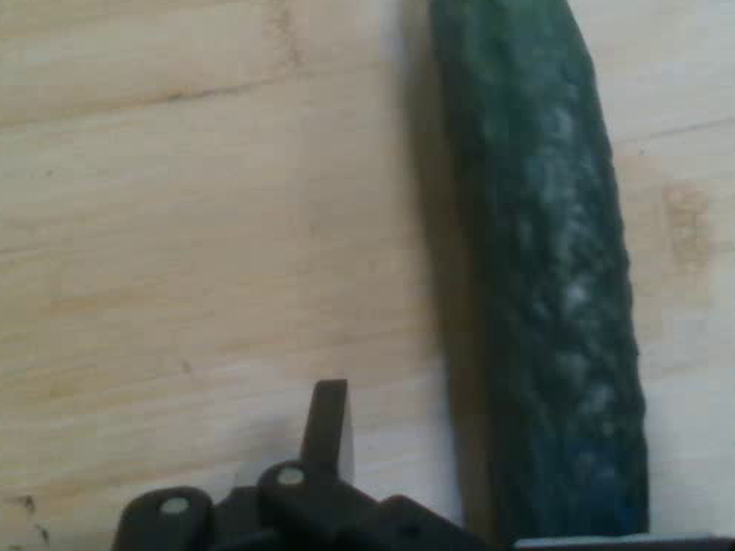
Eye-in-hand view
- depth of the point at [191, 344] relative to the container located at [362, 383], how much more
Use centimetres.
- not found
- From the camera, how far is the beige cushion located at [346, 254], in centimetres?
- can't see any beige cushion
